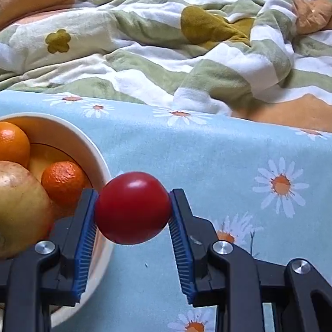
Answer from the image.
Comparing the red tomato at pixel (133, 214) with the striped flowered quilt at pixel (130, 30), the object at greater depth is the striped flowered quilt.
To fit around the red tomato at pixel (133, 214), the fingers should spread 1.2 inches.
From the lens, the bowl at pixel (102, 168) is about 7.8 inches away.
